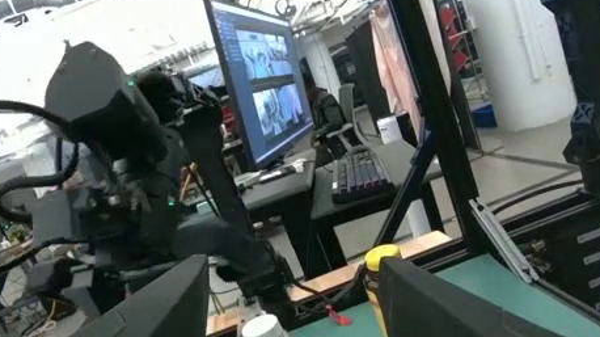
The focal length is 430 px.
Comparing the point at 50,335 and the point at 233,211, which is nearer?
the point at 233,211

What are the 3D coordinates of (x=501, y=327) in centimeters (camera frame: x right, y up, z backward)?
(3.2, -2.5, -7.0)

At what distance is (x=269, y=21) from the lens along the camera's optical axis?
4.491ft

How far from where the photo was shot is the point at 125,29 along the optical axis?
4465 mm

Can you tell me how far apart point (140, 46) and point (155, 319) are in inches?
195.04

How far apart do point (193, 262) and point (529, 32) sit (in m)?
4.350

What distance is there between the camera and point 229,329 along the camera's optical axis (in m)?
0.757

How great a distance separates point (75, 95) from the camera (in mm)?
273

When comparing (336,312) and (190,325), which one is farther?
(336,312)

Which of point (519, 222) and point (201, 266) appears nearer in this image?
point (201, 266)

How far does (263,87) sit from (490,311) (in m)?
1.139

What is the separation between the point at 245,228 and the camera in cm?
67.2

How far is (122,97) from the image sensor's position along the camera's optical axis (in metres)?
0.278

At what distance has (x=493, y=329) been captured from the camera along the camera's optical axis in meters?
0.068

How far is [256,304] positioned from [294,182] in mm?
503

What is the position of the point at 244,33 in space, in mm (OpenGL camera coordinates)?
(-150, 353, -1131)

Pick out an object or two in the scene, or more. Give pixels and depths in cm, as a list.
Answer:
- lit computer monitor (256,78): 113.9 cm

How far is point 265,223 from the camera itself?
1145mm
